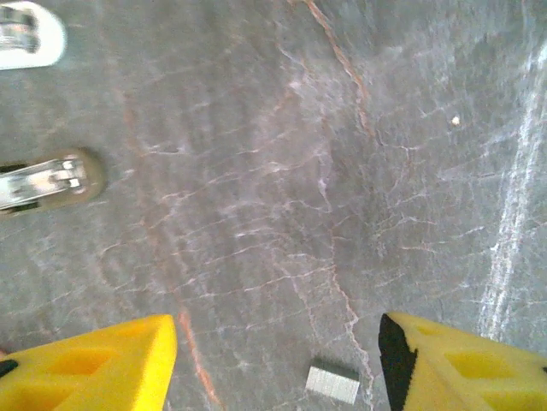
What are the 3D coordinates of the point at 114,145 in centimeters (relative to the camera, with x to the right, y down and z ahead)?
(-7.7, -3.0, 16.6)

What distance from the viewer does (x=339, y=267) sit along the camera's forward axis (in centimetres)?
14.9

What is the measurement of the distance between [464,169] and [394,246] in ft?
0.132

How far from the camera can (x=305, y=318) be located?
0.157 m

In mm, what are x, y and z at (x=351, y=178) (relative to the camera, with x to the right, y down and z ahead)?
(34, -12, 140)

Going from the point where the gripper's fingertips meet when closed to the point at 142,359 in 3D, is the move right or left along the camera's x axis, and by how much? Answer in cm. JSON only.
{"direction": "left", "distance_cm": 3.1}

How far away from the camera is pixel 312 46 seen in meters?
0.135

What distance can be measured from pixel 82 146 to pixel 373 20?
14.8cm

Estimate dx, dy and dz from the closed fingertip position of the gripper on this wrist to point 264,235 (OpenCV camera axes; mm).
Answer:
(-3, -21, 61)

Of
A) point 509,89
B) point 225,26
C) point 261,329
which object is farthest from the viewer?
point 261,329

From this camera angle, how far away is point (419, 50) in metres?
0.126

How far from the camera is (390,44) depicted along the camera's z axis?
128mm

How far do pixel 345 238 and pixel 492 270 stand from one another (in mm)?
58

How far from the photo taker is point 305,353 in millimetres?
160

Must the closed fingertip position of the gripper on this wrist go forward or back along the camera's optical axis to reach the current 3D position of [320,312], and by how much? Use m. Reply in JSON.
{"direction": "forward", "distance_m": 0.061}

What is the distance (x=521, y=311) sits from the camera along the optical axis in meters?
0.132

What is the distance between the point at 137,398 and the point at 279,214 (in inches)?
3.63

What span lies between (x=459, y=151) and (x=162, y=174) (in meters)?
0.129

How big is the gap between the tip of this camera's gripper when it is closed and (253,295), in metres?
0.069

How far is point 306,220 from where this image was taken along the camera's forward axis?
0.487 feet

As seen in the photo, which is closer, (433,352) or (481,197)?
(433,352)

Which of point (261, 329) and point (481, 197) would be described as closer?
point (481, 197)

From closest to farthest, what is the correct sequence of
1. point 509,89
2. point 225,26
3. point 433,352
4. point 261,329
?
point 433,352
point 509,89
point 225,26
point 261,329

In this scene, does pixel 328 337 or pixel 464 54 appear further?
pixel 328 337

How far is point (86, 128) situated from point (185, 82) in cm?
6.0

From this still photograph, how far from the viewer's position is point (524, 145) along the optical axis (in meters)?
0.122

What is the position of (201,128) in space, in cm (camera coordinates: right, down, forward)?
(-3.1, -3.5, 15.3)
